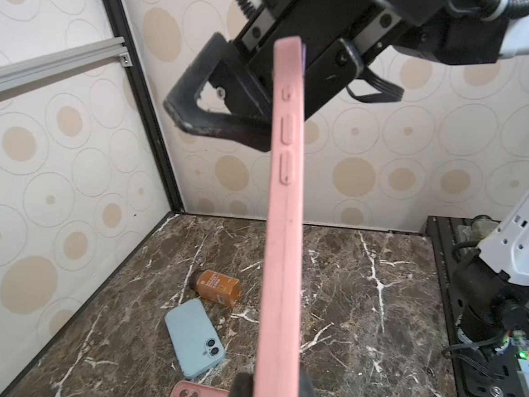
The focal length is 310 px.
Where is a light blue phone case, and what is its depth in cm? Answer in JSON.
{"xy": [190, 326], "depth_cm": 57.2}
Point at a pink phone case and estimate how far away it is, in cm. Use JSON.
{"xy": [274, 392], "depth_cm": 7.1}
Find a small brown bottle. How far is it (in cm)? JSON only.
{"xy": [220, 288], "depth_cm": 59.2}
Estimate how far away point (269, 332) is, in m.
0.076
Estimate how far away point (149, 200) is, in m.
0.882
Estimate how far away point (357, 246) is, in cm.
69.7
